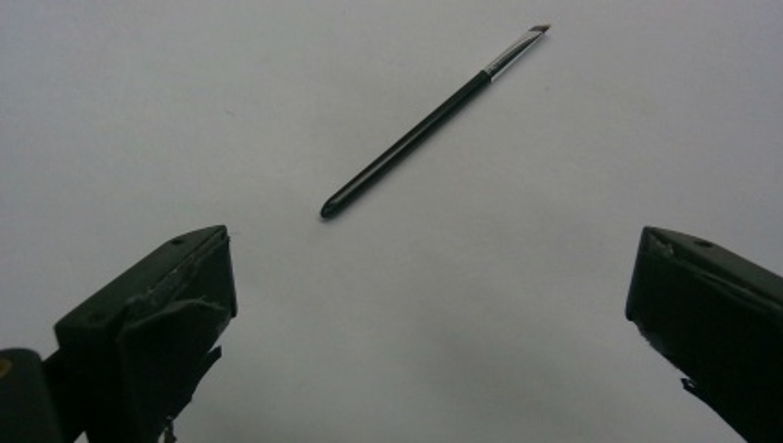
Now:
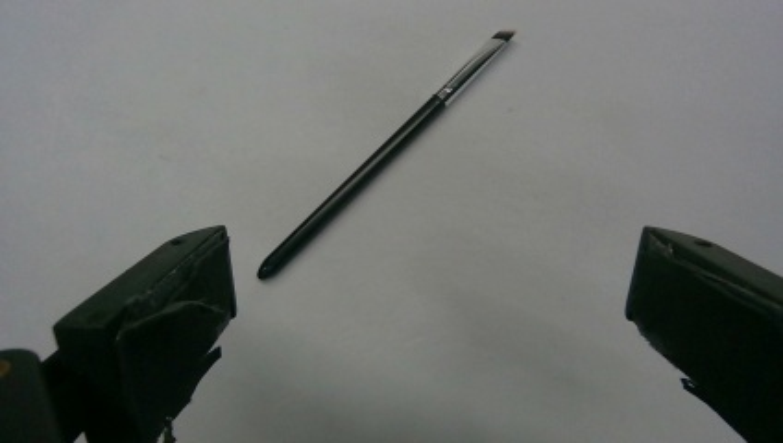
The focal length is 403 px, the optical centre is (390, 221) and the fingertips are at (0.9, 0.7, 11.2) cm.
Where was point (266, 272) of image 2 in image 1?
[327, 213]
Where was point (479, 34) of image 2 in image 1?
[518, 26]
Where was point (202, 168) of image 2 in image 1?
[266, 123]
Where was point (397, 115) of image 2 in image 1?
[447, 87]
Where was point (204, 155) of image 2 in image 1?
[267, 113]
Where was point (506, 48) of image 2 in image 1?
[543, 39]
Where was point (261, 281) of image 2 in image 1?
[322, 220]
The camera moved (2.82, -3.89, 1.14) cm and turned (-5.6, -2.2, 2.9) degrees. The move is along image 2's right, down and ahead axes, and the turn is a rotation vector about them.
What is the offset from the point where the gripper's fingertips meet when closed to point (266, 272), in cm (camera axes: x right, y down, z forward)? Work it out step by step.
Match in image 1: (327, 213)
Lens distortion: small
Without the rotation = (327, 213) rotated by (5.6, 2.2, -2.9) degrees = (341, 176)
Disparity in y = 176 - 272 = -96 px
Pixels from centre = 176 - 221 = -45 px
Depth = (focal length × move down - pixels from centre × move ahead) / disparity = (403 × (-3.89) - (-45) × 1.14) / (-96) = (-1567.67 - (-51.3)) / (-96) = -1516.37 / (-96) = 15.8 cm
Right of the camera = (x - centre x) × depth / focal length = (266 - 390) × 15.8 / 403 = -4.9 cm
Down from the camera = (y - centre y) × depth / focal length = (272 - 221) × 15.8 / 403 = 2.0 cm
Offset = (right, down, depth) - fingertips = (-4.9, 2.0, 15.8) - (0.9, 0.7, 11.2) = (-5.8, 1.3, 4.6) cm
Between the fingers? no
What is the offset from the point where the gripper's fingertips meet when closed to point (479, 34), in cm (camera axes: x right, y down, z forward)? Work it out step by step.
Match in image 1: (518, 26)
Lens distortion: small
Without the rotation = (518, 26) rotated by (5.6, 2.2, -2.9) degrees = (531, -35)
Disparity in y = -35 - 34 = -69 px
Pixels from centre = -35 - 221 = -256 px
Depth = (focal length × move down - pixels from centre × move ahead) / disparity = (403 × (-3.89) - (-256) × 1.14) / (-69) = (-1567.67 - (-291.84)) / (-69) = -1275.83 / (-69) = 18.5 cm
Right of the camera = (x - centre x) × depth / focal length = (479 - 390) × 18.5 / 403 = 4.1 cm
Down from the camera = (y - centre y) × depth / focal length = (34 - 221) × 18.5 / 403 = -8.6 cm
Offset = (right, down, depth) - fingertips = (4.1, -8.6, 18.5) - (0.9, 0.7, 11.2) = (3.2, -9.3, 7.3) cm
Between the fingers? no
